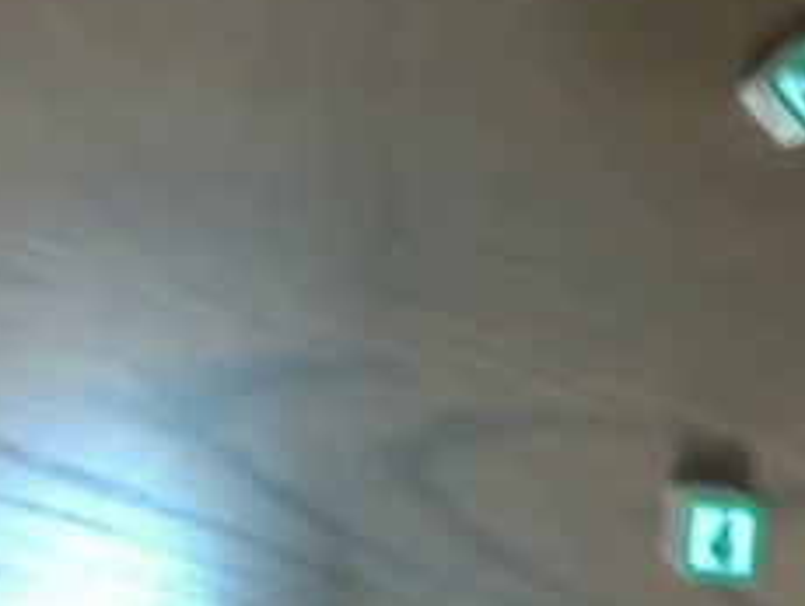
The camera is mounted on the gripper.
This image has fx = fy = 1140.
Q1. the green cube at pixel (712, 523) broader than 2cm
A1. Yes.

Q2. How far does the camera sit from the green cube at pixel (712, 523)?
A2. About 42.8cm.

